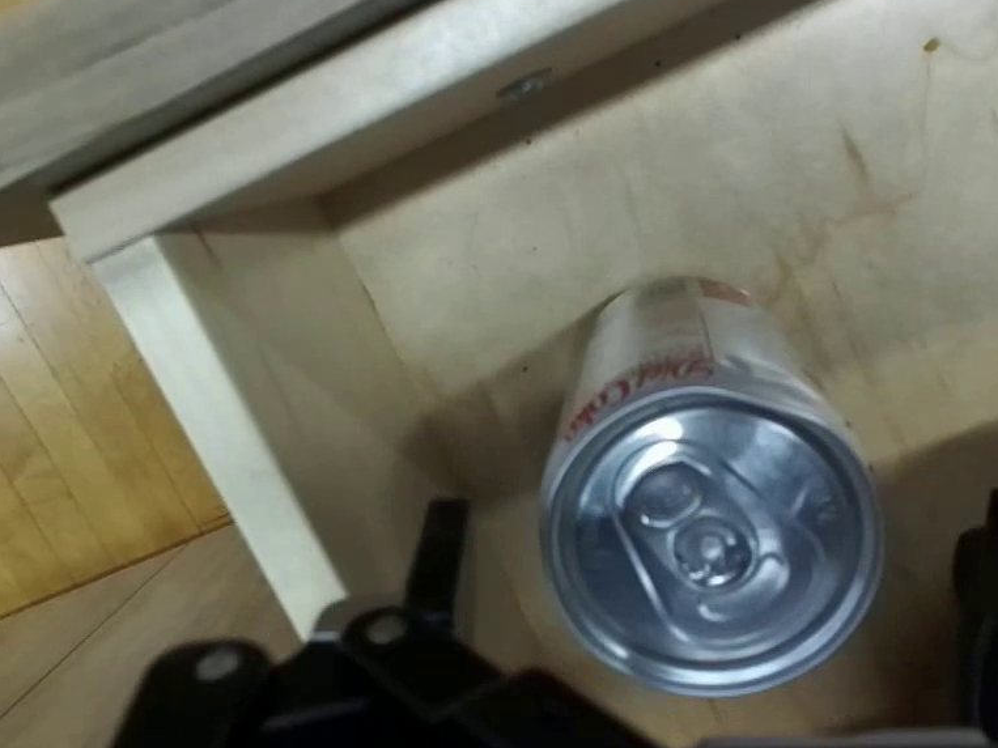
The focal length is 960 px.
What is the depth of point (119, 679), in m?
0.638
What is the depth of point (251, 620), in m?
0.630
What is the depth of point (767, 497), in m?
0.147
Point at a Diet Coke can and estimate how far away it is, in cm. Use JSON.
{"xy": [713, 527], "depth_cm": 14.8}
